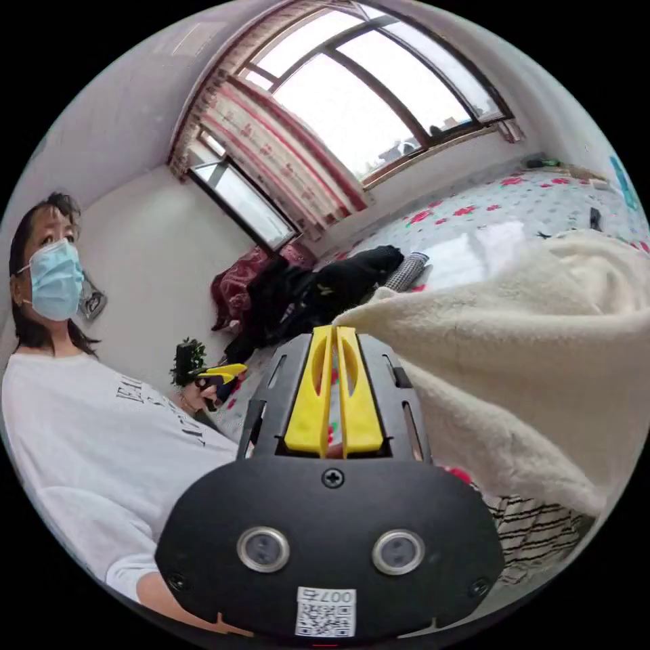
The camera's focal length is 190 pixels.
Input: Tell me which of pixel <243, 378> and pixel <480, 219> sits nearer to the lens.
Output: pixel <480, 219>
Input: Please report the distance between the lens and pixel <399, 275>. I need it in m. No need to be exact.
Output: 0.9
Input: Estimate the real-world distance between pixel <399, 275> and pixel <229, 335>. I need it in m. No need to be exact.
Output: 2.4
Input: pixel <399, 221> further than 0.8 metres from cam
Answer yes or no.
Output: Yes.
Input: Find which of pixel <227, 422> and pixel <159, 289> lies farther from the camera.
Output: pixel <159, 289>
